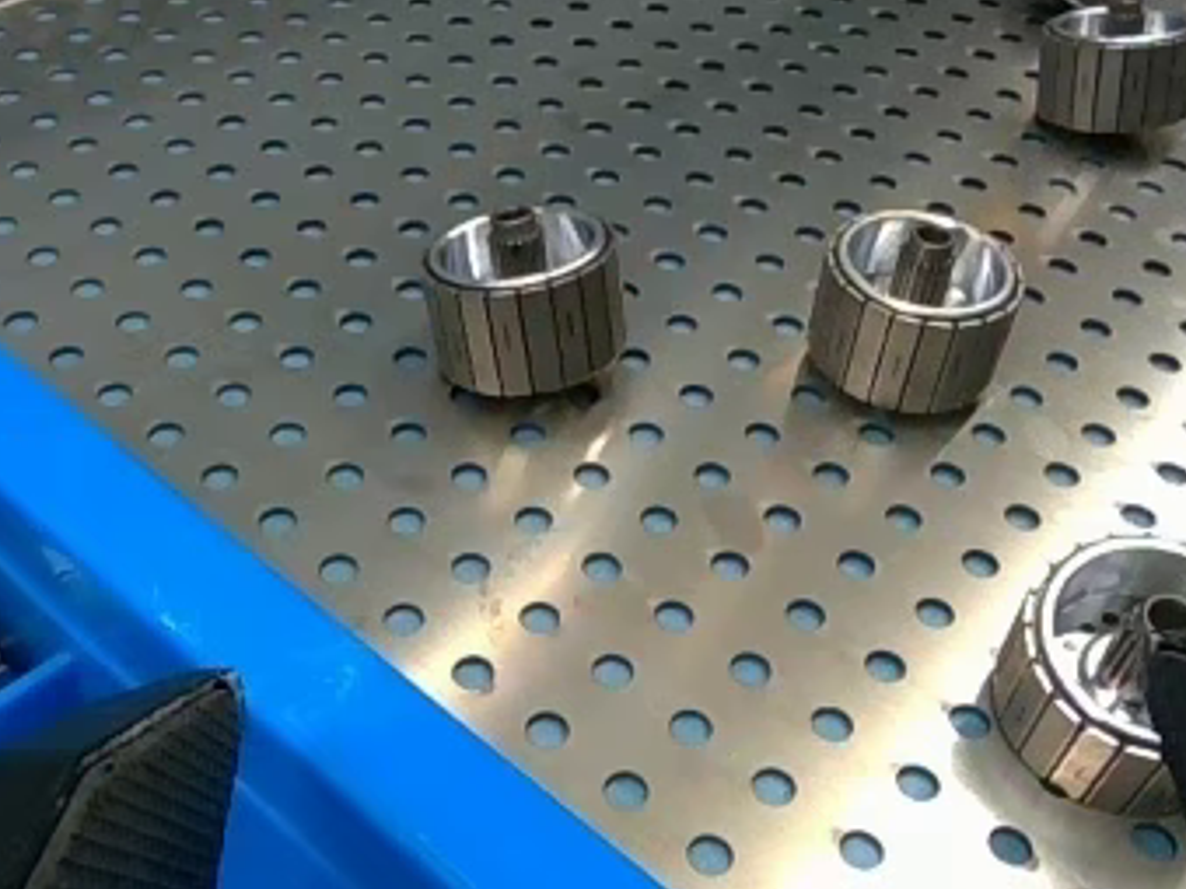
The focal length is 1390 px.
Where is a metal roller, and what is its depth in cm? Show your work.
Pixel: (526, 285)
Opposite edges: (431, 316), (621, 287)
Size in pixels = √((621 - 431)² + (316 - 287)²) = 192 px
Real size ≈ 3.6 cm
Depth = focal length × real size / size in pixels = 1390 × 3.6 / 192 = 26.1 cm
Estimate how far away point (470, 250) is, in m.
0.269
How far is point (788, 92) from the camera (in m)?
0.352
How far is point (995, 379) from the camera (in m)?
0.279
